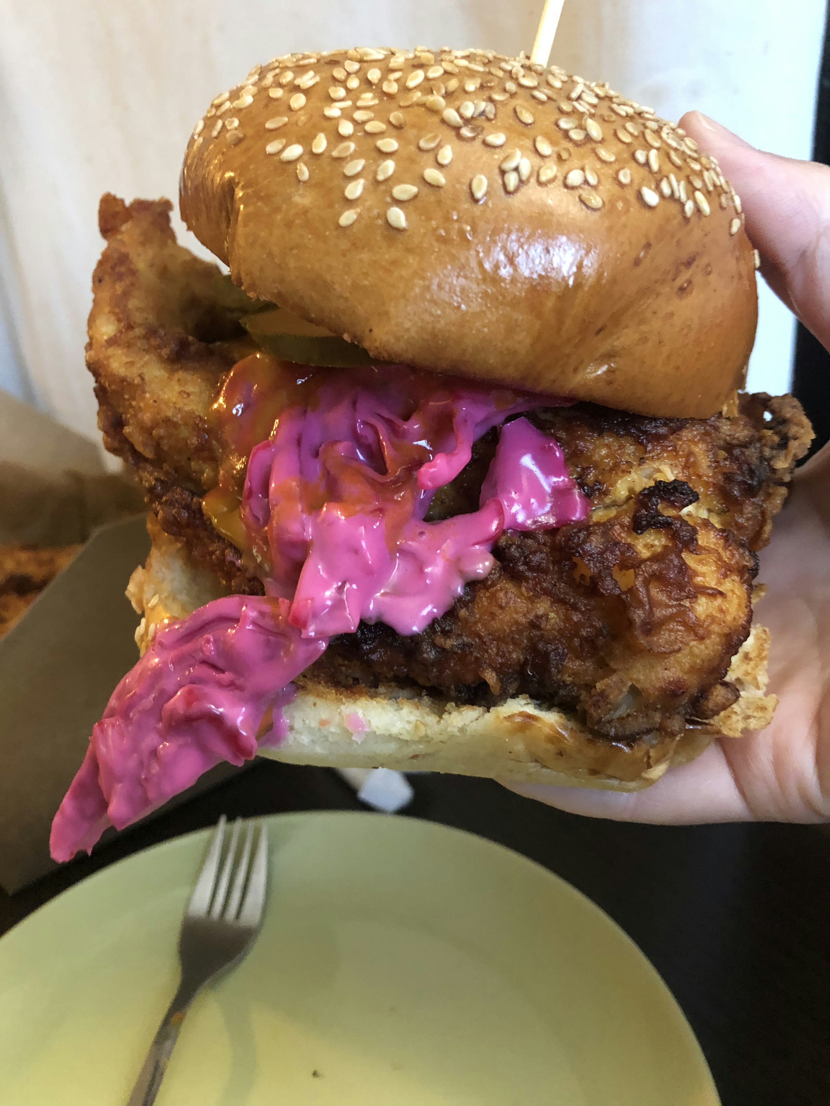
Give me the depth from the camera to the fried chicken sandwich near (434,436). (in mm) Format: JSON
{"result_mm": 174}
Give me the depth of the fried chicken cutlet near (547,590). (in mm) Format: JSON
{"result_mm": 170}
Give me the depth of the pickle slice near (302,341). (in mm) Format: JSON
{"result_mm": 178}
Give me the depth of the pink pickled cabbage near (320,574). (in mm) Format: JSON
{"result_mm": 161}
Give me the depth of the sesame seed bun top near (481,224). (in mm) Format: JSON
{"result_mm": 146}
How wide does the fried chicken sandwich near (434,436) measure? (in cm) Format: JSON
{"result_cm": 12.7}
